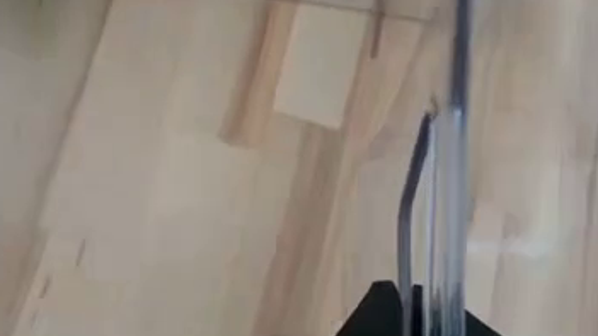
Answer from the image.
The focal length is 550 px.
### So how far is the spot at (171, 106) from the spot at (290, 198), in m? Answer in JSON.
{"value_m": 0.080}

### How distant is the spot at (133, 272) from the spot at (207, 249), in m? Answer in JSON.
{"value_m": 0.037}

### The spot at (171, 106) or the spot at (547, 115): which one is farther away from the camera? Answer in JSON.
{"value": "spot at (547, 115)"}

### Is the spot at (406, 121) nearer to the camera than the spot at (96, 46), or the other way round? Answer in JSON.
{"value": "spot at (96, 46)"}

### For this image, determine the depth of the spot at (207, 249). (Unit: m) Answer in JSON.
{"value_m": 0.295}

